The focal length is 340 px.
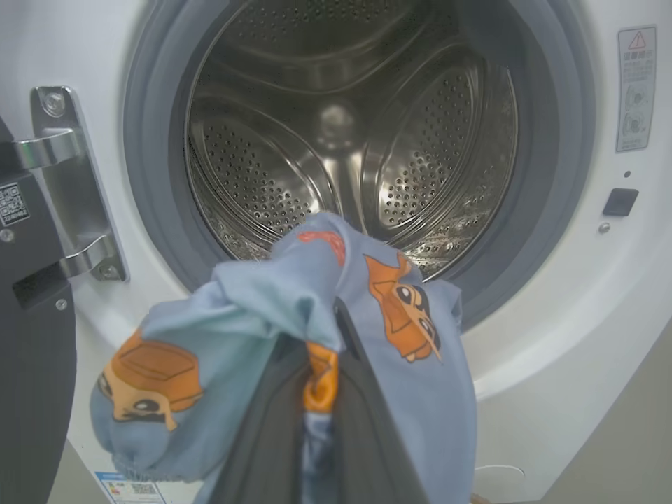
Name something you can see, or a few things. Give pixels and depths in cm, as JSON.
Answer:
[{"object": "steel drum", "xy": [335, 141], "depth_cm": 58.4}, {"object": "light blue garment", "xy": [272, 302], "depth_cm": 7.8}]

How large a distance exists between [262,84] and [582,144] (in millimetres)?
448

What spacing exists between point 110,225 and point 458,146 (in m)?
0.530

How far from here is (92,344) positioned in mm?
287

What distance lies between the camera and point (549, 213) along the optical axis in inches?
10.72

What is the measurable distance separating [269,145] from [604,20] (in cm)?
45.9

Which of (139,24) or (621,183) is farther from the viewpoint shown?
(621,183)

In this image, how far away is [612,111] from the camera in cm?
24.1

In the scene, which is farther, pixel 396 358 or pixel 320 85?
pixel 320 85

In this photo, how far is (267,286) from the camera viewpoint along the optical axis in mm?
79

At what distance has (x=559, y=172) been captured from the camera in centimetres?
25.7

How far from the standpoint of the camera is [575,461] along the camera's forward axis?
561 mm

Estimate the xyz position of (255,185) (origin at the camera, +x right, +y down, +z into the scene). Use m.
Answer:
(-0.141, -0.115, 0.602)

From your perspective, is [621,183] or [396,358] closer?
[396,358]

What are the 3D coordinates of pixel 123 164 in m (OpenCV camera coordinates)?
(-0.147, -0.060, 0.236)

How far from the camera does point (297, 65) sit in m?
0.528

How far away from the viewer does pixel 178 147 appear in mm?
243

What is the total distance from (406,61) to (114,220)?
1.545 ft
